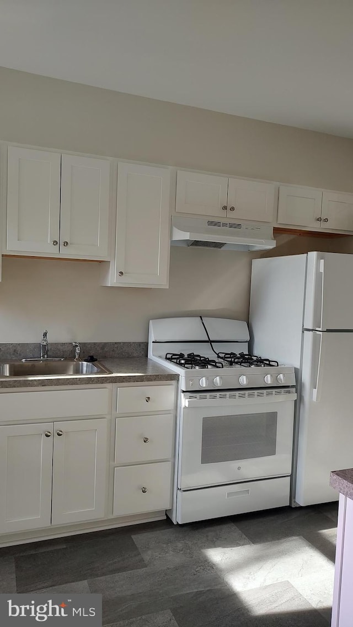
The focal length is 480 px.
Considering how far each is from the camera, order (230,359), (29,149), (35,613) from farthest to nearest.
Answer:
(230,359), (29,149), (35,613)

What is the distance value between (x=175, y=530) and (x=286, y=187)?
2.41 meters

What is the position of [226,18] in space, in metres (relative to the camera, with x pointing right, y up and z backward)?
(0.23, 1.35, -2.17)

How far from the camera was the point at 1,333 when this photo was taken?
297 centimetres

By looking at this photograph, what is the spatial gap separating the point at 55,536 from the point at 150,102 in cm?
272

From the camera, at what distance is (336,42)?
233 centimetres

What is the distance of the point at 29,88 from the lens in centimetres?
285

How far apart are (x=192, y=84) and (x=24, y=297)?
169cm

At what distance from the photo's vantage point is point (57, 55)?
2.61m

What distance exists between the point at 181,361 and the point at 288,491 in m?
1.09

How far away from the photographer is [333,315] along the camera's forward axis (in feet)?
9.74

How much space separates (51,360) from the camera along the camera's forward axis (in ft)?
9.91

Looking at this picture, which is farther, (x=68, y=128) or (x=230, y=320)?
(x=230, y=320)

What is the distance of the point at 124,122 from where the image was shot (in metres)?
3.10

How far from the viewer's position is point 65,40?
8.00 feet

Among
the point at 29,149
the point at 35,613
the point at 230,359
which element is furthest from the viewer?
the point at 230,359

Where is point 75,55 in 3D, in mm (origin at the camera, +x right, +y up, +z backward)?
(-554, 1410, -2605)

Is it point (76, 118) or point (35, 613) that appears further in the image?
point (76, 118)

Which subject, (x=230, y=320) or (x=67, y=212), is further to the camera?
(x=230, y=320)

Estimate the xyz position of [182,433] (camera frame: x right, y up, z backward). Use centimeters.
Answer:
(4, -69, -274)

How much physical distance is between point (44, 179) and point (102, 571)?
82.1 inches

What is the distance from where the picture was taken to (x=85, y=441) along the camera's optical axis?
8.52ft

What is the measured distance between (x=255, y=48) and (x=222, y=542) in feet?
8.67
